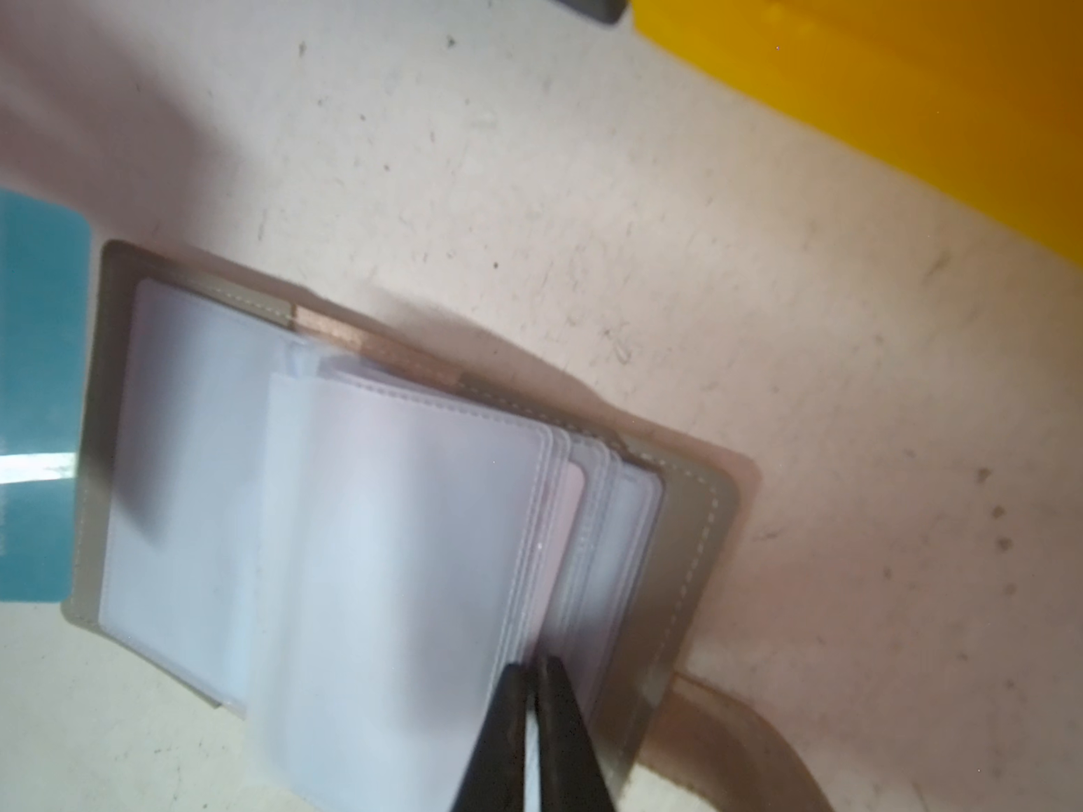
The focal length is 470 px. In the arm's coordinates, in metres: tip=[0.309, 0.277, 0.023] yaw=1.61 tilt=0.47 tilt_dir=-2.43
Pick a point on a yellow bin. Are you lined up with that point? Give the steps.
Yellow bin: at (978, 131)
Where the gripper would land: (543, 655)
Error right in the picture ~ 0.054 m
Error up in the picture ~ 0.082 m
Picture right, in the arm's axes = (cos(yaw), sin(yaw)) = (cos(1.61), sin(1.61)) = (-0.039, 0.999)
Picture up, in the arm's axes = (-sin(yaw), cos(yaw)) = (-0.999, -0.039)
Move = error right * picture right + error up * picture up = 0.054 * (-0.039, 0.999) + 0.082 * (-0.999, -0.039) = (-0.084, 0.051) m
New position = tip + move = (0.309, 0.277) + (-0.084, 0.051) = (0.225, 0.328) m
Distance to move = sqrt((-0.084)**2 + 0.051**2) = 0.098 m
Lined up (within 0.02 m)? 0.098 >= 0.02, so no
